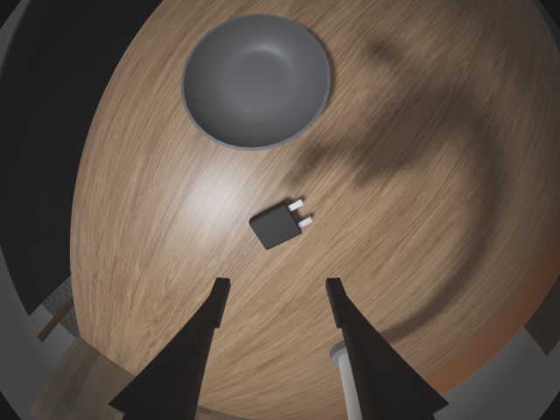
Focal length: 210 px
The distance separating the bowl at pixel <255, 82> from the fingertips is 179 mm.
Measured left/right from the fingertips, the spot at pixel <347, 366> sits 117 mm right.
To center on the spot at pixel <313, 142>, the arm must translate right.
